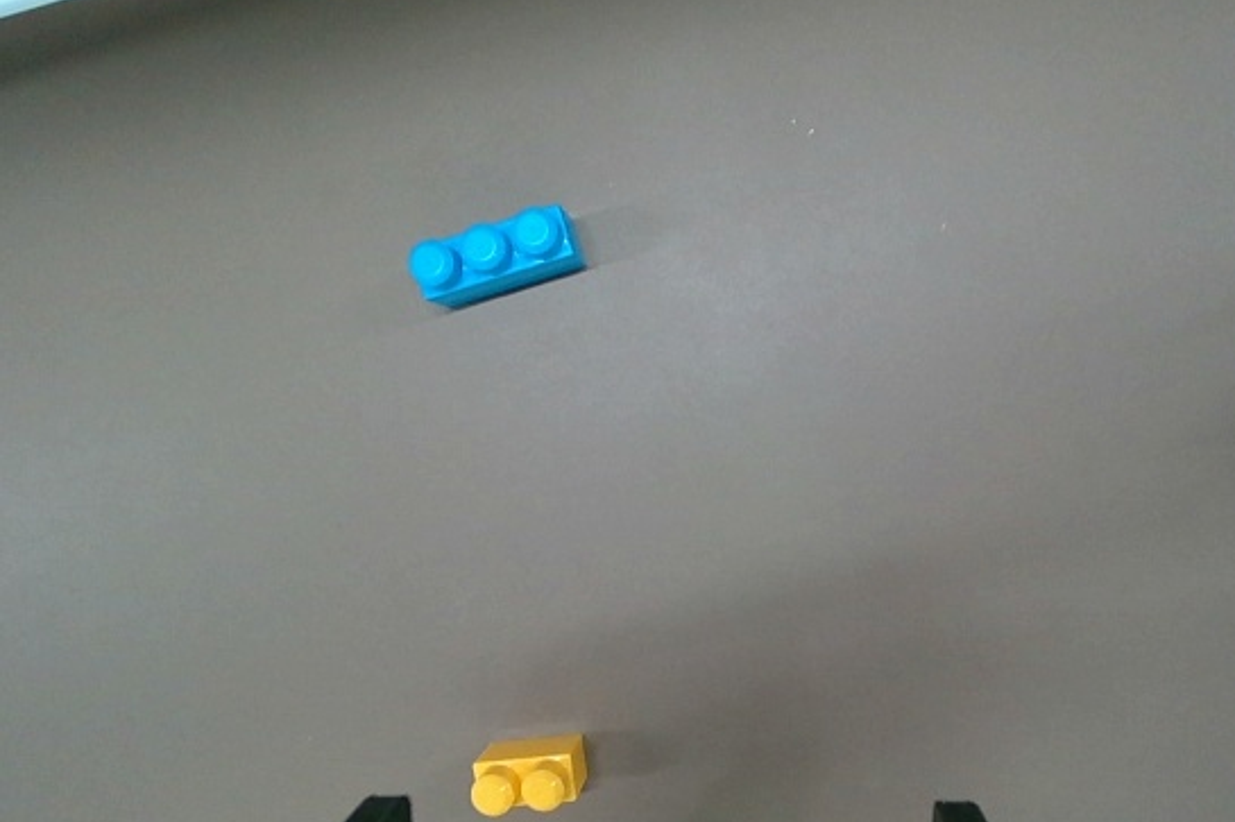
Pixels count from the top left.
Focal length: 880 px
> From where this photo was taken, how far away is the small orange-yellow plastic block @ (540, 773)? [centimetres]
Around 53.0 cm
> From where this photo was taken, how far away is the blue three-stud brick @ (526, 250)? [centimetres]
Around 51.9 cm
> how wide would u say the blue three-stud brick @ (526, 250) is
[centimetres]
Around 4.6 cm
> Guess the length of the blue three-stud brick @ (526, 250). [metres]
Around 0.096 m
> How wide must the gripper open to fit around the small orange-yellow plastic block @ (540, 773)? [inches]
Around 1.7 in
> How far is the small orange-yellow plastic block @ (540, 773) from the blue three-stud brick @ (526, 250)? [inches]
Around 12.4 in
